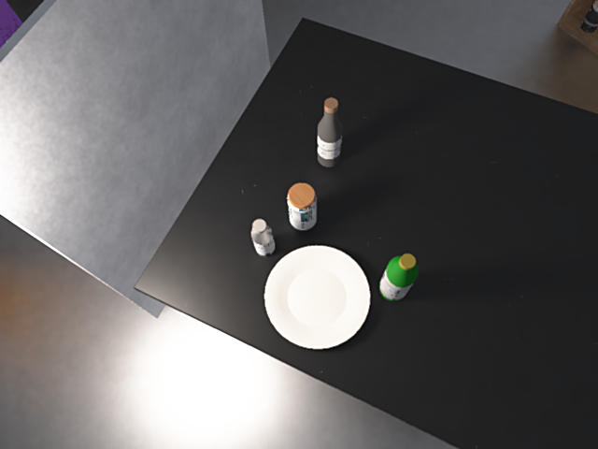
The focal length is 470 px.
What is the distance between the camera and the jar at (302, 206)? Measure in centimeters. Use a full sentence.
The distance from the camera to the jar at (302, 206) is 105.9 cm.

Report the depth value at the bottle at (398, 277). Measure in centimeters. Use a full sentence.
Relative to the camera, the bottle at (398, 277) sits at a depth of 96.7 cm.

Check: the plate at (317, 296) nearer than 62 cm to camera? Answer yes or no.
no

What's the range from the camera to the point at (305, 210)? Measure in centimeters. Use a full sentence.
The estimated depth of the point at (305, 210) from the camera is 107.5 cm.

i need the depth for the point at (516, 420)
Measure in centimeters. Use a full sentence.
The camera sees the point at (516, 420) at a depth of 99.5 cm.

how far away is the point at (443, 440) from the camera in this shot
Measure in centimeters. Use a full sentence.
From the lens, the point at (443, 440) is about 98.6 cm away.

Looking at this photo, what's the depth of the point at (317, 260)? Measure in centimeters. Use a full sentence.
In camera coordinates, the point at (317, 260) has a depth of 114.1 cm.

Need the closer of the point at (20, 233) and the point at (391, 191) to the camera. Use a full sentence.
Of the point at (20, 233) and the point at (391, 191), the one in front from the camera's view is the point at (391, 191).

